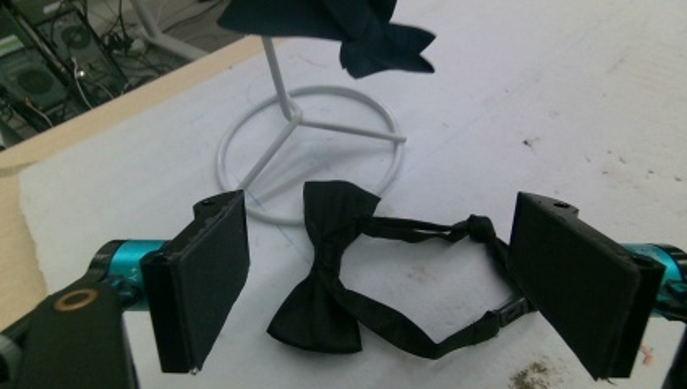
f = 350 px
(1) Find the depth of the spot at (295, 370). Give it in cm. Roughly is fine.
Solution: Its depth is about 17 centimetres.
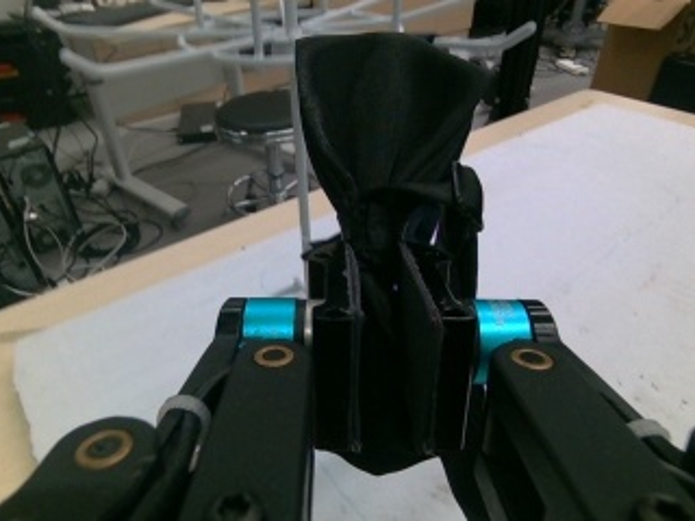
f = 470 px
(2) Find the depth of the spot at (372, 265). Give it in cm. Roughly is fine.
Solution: Its depth is about 9 centimetres.
